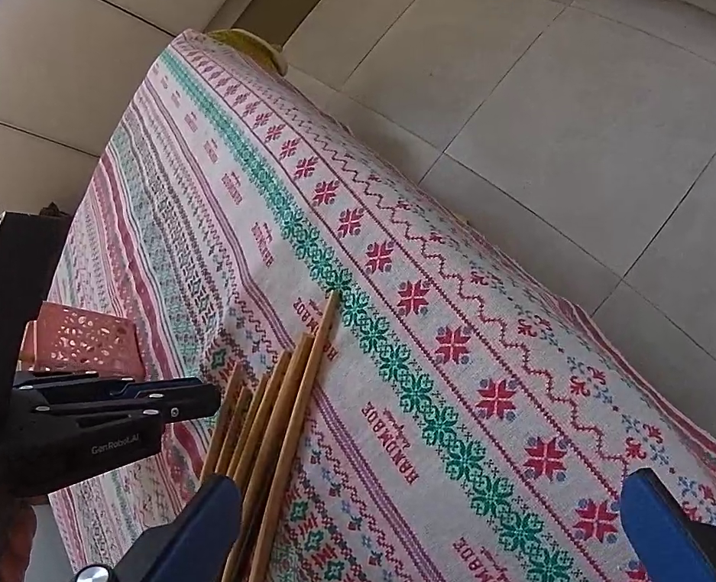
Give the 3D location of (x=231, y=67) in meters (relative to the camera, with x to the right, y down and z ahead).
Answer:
(-0.131, -0.222, 0.420)

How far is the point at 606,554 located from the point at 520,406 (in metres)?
0.062

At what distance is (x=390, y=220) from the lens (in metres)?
0.220

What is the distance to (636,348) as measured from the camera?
1.334 ft

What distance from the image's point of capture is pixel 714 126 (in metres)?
0.385

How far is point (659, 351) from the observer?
15.36 inches

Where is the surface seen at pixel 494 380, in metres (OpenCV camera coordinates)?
(0.050, 0.033, 0.166)

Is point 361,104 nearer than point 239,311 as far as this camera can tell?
No

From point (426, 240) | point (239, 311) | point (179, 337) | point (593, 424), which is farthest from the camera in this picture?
point (179, 337)

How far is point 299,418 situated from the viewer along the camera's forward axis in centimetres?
22.5

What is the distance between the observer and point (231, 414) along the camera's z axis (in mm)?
268

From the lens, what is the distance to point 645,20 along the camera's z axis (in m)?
0.456

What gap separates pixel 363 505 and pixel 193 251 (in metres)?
0.227

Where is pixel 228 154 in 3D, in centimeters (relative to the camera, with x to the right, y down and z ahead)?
(-10.0, -10.3, 33.7)

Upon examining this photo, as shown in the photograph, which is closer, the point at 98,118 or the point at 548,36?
the point at 548,36

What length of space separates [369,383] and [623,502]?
0.420ft

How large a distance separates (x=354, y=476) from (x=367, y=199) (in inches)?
5.23

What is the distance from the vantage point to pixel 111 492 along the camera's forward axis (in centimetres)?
38.1

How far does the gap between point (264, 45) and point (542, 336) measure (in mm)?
668

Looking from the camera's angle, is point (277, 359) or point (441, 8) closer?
point (277, 359)

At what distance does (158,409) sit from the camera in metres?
0.221

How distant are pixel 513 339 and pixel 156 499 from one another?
29.8cm

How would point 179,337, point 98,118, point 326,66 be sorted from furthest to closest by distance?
point 98,118
point 326,66
point 179,337
